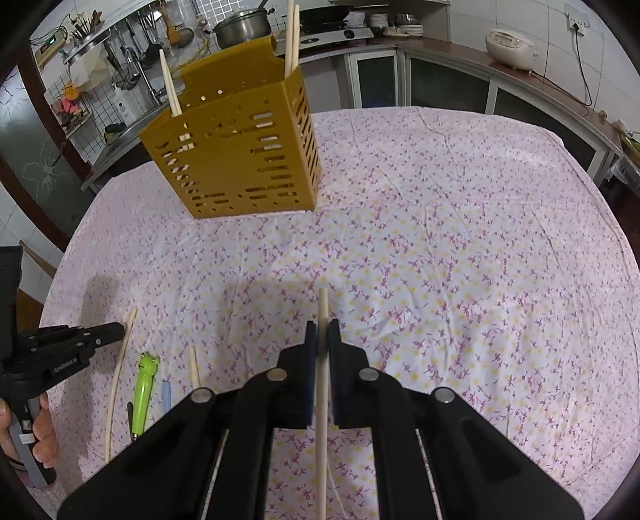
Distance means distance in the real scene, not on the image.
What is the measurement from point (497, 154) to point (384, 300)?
269mm

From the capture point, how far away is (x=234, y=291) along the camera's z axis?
20.4cm

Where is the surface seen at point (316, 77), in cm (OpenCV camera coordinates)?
(-1.8, -82.4, 86.6)

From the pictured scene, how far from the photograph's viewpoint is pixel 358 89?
94.4 centimetres

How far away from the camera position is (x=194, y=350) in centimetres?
17.9

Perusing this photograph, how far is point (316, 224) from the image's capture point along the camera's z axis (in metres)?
0.228

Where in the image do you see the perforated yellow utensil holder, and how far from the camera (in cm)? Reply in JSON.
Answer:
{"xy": [240, 148], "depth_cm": 18.4}

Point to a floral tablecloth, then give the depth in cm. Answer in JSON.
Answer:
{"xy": [460, 240], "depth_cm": 19.2}

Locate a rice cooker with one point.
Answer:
[511, 43]

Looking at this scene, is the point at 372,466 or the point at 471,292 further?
the point at 471,292

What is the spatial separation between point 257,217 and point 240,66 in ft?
0.532

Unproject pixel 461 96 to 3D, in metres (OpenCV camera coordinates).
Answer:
(0.628, -0.740, 0.775)

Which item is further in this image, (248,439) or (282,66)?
(282,66)

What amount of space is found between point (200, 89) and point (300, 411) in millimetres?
289

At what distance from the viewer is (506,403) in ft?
0.380

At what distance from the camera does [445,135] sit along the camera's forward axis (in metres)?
0.274

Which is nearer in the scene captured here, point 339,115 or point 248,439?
point 248,439

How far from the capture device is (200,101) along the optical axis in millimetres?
203

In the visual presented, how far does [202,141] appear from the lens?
6.93 inches

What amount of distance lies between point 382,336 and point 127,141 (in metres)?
1.072
